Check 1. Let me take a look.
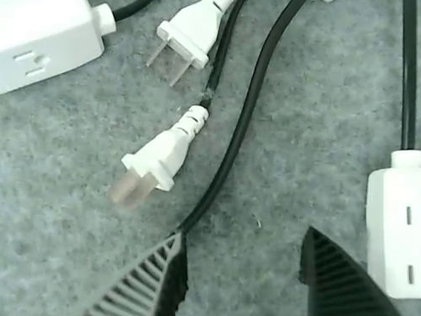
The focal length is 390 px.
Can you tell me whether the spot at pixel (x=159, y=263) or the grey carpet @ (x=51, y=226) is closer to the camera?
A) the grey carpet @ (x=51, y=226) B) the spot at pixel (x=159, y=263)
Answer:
B)
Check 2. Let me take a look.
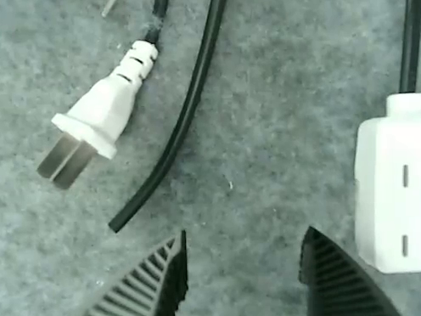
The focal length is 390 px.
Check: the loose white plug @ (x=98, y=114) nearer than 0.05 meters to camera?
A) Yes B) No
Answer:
B)
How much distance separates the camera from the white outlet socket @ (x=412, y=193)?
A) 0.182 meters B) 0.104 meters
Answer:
B)
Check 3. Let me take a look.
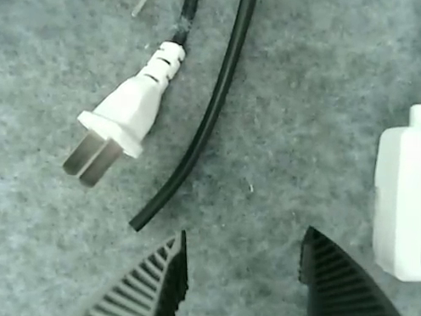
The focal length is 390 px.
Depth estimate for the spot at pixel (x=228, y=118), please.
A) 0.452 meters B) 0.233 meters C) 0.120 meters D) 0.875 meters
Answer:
C)
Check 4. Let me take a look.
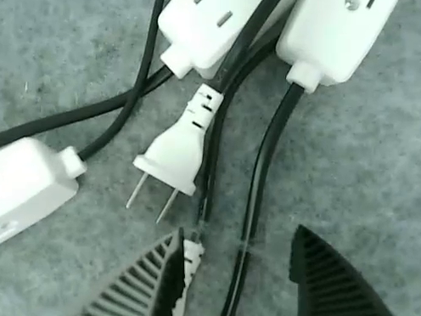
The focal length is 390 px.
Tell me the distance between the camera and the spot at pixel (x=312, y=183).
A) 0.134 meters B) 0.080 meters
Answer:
A)
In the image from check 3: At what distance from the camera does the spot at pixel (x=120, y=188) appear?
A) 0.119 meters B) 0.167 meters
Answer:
A)
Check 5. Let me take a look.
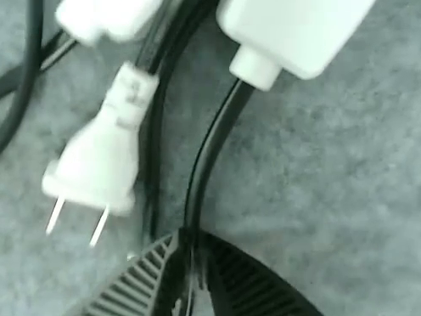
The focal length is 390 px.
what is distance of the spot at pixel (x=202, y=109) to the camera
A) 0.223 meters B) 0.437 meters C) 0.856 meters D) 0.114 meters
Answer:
D)
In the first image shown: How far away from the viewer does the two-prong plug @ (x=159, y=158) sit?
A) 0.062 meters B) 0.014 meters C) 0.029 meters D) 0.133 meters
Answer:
D)
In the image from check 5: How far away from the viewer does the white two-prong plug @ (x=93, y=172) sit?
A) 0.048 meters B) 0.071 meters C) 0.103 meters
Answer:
C)
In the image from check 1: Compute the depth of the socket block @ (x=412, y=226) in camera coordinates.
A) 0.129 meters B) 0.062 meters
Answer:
A)
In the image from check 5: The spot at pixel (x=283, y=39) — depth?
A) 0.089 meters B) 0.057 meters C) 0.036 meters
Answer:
A)
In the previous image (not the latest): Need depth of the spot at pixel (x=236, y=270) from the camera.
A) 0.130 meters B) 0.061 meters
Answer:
A)
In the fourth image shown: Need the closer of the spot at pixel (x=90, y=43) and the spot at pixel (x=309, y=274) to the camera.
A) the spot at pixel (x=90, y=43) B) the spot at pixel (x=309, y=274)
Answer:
B)
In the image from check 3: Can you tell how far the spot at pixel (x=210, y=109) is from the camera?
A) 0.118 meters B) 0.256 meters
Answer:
A)
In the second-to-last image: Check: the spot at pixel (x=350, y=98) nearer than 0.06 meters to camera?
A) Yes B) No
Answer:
B)
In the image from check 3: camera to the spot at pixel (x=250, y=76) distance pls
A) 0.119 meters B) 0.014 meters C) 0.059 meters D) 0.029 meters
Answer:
A)
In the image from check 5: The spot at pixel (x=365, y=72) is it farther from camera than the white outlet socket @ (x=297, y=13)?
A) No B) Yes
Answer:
B)
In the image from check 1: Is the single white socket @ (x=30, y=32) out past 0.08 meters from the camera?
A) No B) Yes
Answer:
B)
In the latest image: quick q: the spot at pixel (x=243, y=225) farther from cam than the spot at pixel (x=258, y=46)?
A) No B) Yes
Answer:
B)
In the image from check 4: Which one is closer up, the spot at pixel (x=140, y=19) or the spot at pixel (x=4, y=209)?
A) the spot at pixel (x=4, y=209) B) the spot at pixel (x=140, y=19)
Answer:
A)
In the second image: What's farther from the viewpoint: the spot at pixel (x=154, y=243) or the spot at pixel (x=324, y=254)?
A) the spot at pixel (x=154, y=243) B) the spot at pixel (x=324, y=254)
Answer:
A)
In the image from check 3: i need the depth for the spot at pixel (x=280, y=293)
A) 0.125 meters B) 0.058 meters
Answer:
A)
